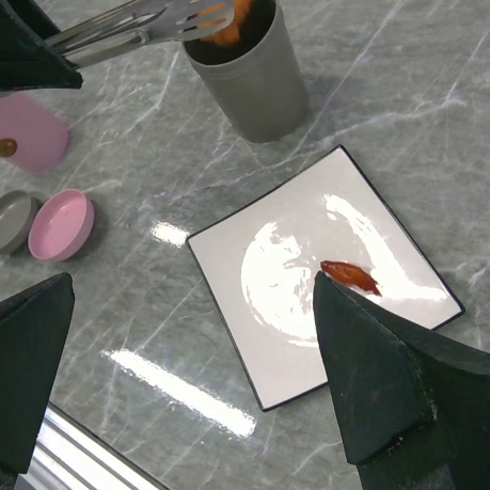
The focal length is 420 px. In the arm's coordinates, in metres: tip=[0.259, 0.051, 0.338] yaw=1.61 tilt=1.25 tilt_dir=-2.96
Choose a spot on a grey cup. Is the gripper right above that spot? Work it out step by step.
Grey cup: at (253, 78)
Where the gripper would land: (330, 348)
Error right in the image ≈ -0.033 m
Error up in the image ≈ 0.258 m
Image right, in the arm's axes = (cos(yaw), sin(yaw)) = (cos(1.61), sin(1.61)) = (-0.039, 0.999)
Image up, in the arm's axes = (-sin(yaw), cos(yaw)) = (-0.999, -0.039)
Move = error right × image right + error up × image up = -0.033 × (-0.039, 0.999) + 0.258 × (-0.999, -0.039) = (-0.256, -0.043) m
Target = tip + move = (0.259, 0.051) + (-0.256, -0.043) = (0.003, 0.008) m
Distance to move = √((-0.256)² + (-0.043)²) = 0.260 m
Lined up (within 0.02 m)? 0.260 ≥ 0.02, so no
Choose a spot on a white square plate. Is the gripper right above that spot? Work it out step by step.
White square plate: at (259, 257)
Where the gripper would land: (330, 348)
Error right in the image ≈ -0.066 m
Error up in the image ≈ 0.102 m
Image right, in the arm's axes = (cos(yaw), sin(yaw)) = (cos(1.61), sin(1.61)) = (-0.039, 0.999)
Image up, in the arm's axes = (-sin(yaw), cos(yaw)) = (-0.999, -0.039)
Move = error right × image right + error up × image up = -0.066 × (-0.039, 0.999) + 0.102 × (-0.999, -0.039) = (-0.099, -0.070) m
Target = tip + move = (0.259, 0.051) + (-0.099, -0.070) = (0.160, -0.019) m
Distance to move = √((-0.099)² + (-0.070)²) = 0.121 m
Lined up (within 0.02 m)? 0.121 ≥ 0.02, so no
